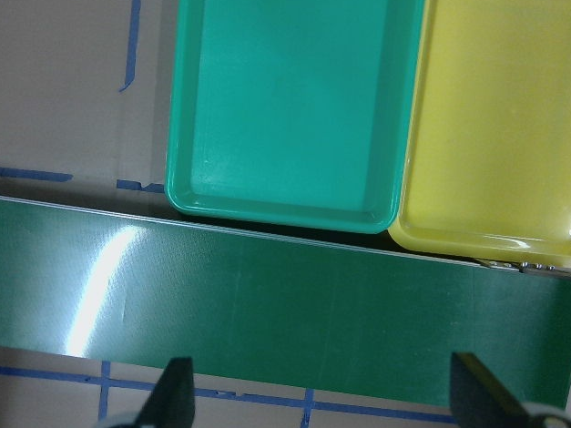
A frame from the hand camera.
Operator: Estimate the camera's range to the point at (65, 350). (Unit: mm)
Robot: 431
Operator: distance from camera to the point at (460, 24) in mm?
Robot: 457
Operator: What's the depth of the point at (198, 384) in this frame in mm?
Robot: 507
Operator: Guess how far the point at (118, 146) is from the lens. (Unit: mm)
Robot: 477
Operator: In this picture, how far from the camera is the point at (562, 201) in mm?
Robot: 479
